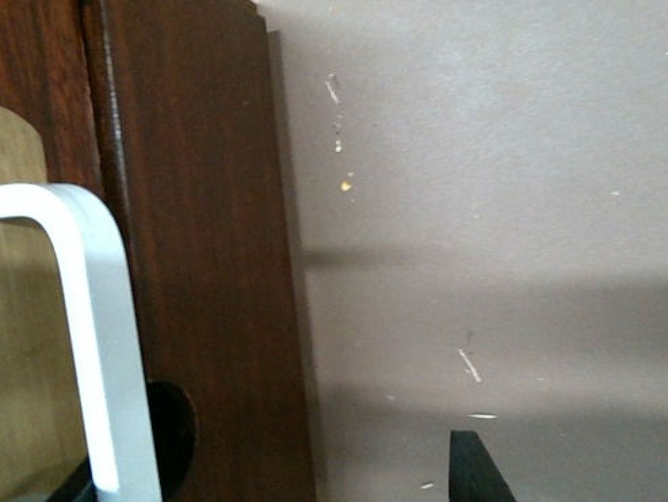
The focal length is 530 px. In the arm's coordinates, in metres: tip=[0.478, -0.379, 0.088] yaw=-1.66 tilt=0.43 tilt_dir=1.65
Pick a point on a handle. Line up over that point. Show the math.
Handle: at (79, 225)
Going straight down, the gripper lands at: (390, 344)
Error right in the picture ≈ -0.028 m
Error up in the picture ≈ 0.073 m
Picture right, in the arm's axes = (cos(yaw), sin(yaw)) = (cos(-1.66), sin(-1.66)) = (-0.089, -0.996)
Picture up, in the arm's axes = (-sin(yaw), cos(yaw)) = (0.996, -0.089)
Move = error right × picture right + error up × picture up = -0.028 × (-0.089, -0.996) + 0.073 × (0.996, -0.089) = (0.075, 0.021) m
Goal = tip + move = (0.478, -0.379) + (0.075, 0.021) = (0.553, -0.358) m
Length of the move = √(0.075² + 0.021²) = 0.078 m
Lined up before moving (within 0.02 m)? 0.078 ≥ 0.02, so no
